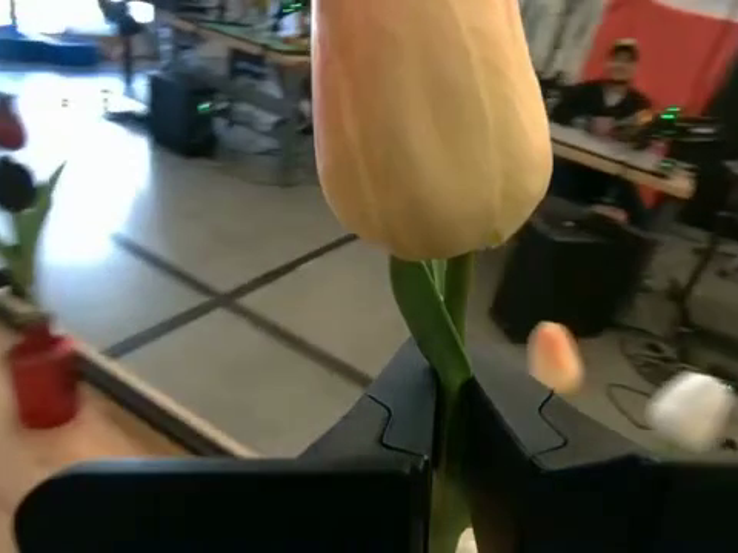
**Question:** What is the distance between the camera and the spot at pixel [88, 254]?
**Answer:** 93.8 in

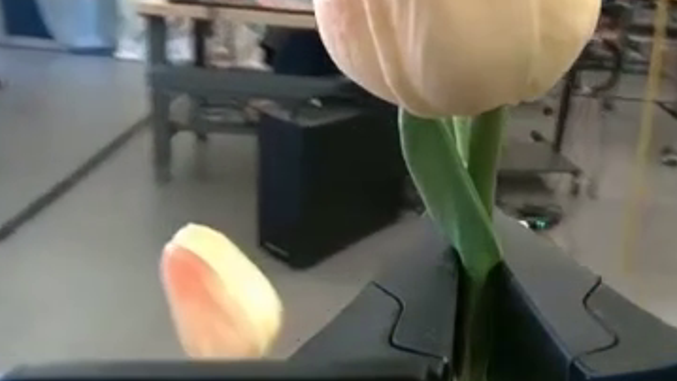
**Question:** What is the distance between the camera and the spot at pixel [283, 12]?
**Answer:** 97.7 in

